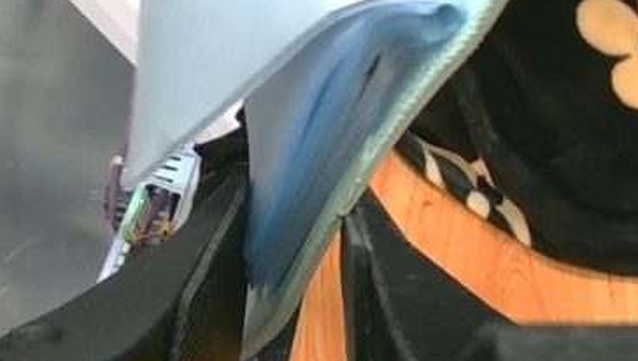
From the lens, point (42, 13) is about 0.720 metres away.
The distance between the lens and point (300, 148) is 0.119 metres.
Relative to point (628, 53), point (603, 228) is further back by 0.100 metres.
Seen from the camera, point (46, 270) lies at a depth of 0.566 metres.
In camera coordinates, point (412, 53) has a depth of 0.106 metres.
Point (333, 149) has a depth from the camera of 0.117 metres.
